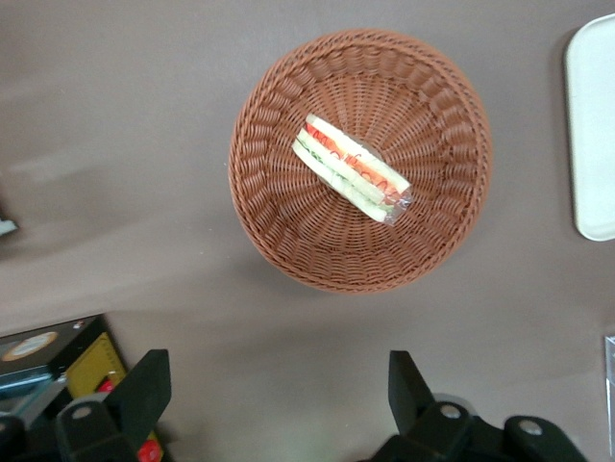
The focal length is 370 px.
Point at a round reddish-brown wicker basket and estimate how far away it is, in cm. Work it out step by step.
Position in the image: (379, 84)
Edge pixels: (344, 292), (376, 30)
Span in the image = sqrt((376 - 344)^2 + (292 - 30)^2) = 264 px
Actual span ≈ 28.9 cm
Depth = focal length * actual span / span in the image = 370 * 28.9 / 264 = 40.5 cm
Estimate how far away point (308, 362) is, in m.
0.556
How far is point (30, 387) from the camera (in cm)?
42.3
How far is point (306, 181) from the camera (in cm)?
45.7
